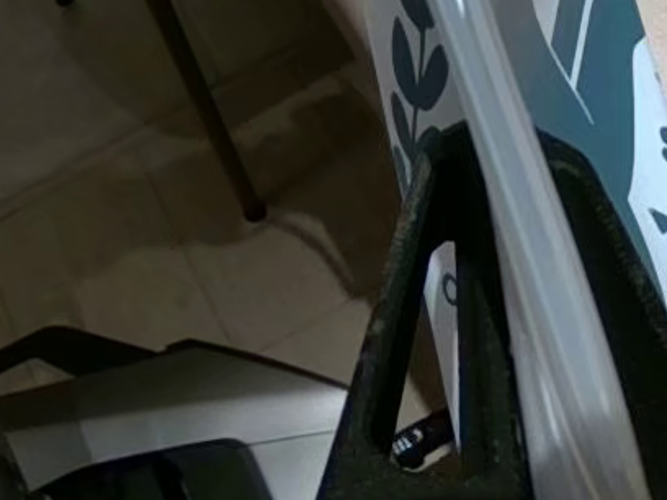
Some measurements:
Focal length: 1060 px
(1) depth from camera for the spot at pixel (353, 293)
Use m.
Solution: 1.08
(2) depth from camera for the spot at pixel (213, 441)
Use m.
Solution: 0.81
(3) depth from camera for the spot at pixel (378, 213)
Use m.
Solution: 1.11
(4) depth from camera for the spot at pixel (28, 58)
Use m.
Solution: 1.31
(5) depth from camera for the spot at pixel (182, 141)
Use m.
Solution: 1.20
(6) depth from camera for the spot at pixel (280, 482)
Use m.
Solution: 0.78
